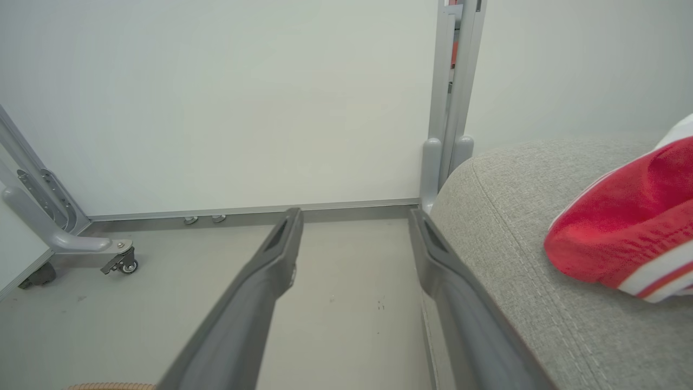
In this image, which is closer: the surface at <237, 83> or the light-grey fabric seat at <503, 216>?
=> the light-grey fabric seat at <503, 216>
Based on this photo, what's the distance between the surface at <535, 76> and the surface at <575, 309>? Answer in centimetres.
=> about 49.4 cm
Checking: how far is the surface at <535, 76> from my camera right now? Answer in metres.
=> about 0.483 m
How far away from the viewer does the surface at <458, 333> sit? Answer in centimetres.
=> about 6.4 cm
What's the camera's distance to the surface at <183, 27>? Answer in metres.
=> about 0.452 m
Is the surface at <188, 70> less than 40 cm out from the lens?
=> no
